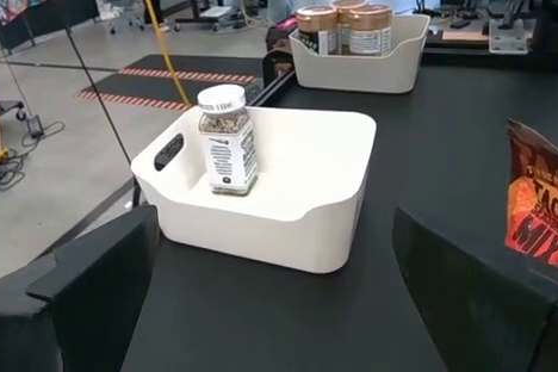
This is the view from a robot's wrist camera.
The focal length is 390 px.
fingertips to the white-lidded jar at 225,126 along approach axis (cm) ... 26
